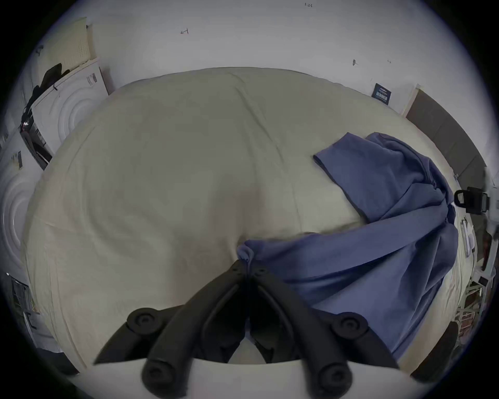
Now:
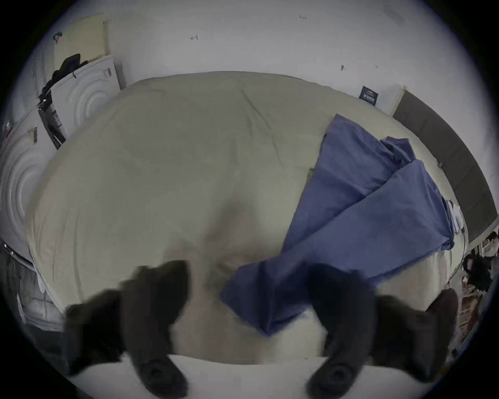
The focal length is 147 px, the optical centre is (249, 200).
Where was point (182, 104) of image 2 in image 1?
[157, 121]
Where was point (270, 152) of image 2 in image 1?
[290, 237]
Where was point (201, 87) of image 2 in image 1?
[187, 90]
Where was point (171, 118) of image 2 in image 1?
[138, 150]
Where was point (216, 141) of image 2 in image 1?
[195, 212]
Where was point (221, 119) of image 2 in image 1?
[205, 153]
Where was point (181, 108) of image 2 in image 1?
[153, 129]
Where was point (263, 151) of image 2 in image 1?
[278, 237]
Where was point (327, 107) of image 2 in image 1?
[351, 117]
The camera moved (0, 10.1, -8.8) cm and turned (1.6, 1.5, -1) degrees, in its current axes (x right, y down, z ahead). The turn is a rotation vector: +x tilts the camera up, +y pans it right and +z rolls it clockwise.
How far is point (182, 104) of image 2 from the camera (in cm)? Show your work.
In image 1: (157, 121)
Lens distortion: too large to triangulate
Depth ≈ 28.9 cm
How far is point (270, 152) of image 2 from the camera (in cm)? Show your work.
In image 1: (290, 237)
Lens distortion: small
With the camera's turn undone = (290, 237) rotated by (-1.6, -1.5, 1) degrees = (285, 242)
Disparity in y = 242 − 152 = 90 px
Pixels from centre = 242 − 200 = 42 px
Depth = (focal length × move down − pixels from centre × move ahead) / disparity = (147 × 10.1 − 42 × (-8.8)) / 90 = (1484.7 − (-369.6)) / 90 = 1854.3 / 90 = 20.6 cm
